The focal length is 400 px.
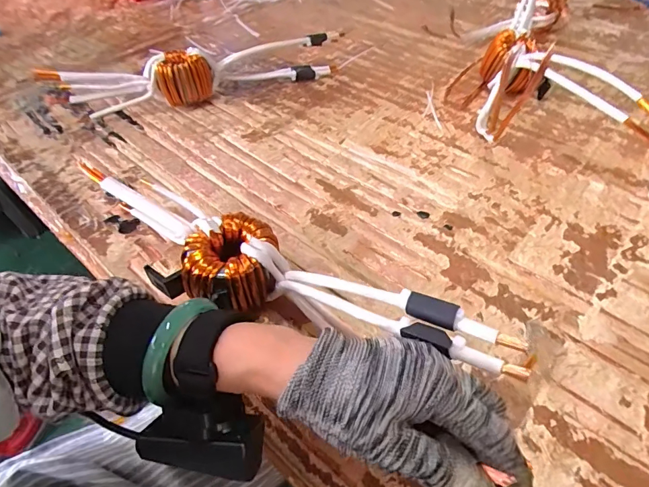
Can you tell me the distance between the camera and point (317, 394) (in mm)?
202

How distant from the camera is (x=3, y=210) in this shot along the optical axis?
140.2 cm

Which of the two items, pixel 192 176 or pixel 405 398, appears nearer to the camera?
pixel 405 398

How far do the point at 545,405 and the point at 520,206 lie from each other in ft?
0.740

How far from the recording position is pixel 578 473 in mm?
276

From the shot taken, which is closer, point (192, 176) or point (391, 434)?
point (391, 434)

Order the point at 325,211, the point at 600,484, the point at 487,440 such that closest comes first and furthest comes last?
the point at 487,440 < the point at 600,484 < the point at 325,211

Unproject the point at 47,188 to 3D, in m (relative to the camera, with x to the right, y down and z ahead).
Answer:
(-0.348, -0.070, 0.499)

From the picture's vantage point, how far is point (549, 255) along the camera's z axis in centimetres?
40.1

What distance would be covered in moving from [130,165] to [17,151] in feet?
0.557

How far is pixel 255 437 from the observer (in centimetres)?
23.5

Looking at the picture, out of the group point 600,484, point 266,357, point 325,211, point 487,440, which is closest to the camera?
point 487,440

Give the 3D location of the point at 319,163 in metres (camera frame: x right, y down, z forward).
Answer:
(-0.006, -0.104, 0.520)

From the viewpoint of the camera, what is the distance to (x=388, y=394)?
0.192 m

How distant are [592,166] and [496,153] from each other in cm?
11.2

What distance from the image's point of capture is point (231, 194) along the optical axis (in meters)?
0.486

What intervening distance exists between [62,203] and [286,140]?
29.1 centimetres

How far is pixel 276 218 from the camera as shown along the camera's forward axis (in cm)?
46.0

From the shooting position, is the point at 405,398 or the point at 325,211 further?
the point at 325,211

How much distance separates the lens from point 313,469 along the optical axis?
0.926ft

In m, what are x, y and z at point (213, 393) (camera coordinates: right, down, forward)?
(-0.066, 0.089, 0.235)

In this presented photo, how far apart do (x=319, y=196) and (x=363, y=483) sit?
0.996 ft

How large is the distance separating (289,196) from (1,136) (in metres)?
0.457
